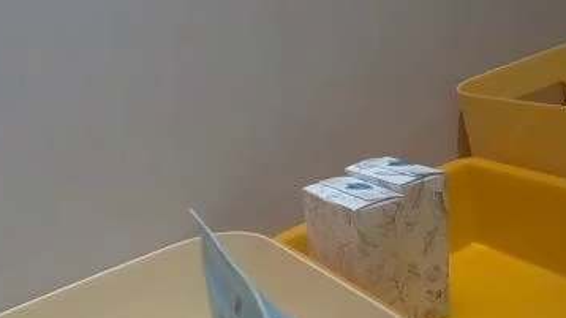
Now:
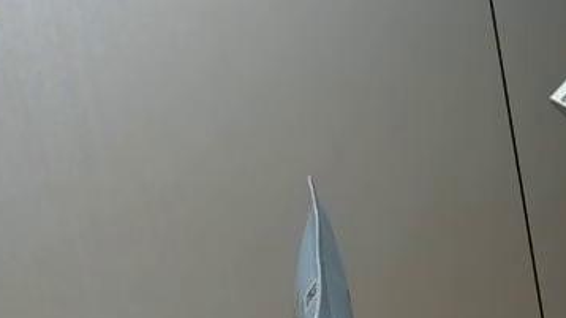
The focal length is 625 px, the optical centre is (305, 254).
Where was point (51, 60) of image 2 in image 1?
out of view
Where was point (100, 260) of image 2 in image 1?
out of view
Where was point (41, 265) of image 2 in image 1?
out of view
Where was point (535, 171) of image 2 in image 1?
out of view
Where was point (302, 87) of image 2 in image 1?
out of view
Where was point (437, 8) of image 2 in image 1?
out of view
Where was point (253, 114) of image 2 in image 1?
out of view
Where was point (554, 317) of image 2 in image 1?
out of view
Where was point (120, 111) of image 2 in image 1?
out of view
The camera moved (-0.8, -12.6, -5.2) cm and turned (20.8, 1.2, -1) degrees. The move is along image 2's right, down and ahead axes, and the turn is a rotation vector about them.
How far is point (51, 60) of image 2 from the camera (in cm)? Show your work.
Same point in image 1: out of view, so can't triangulate
Estimated depth ≈ 40.8 cm
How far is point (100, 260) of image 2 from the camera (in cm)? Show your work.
Same point in image 1: out of view, so can't triangulate
Estimated depth ≈ 42.1 cm
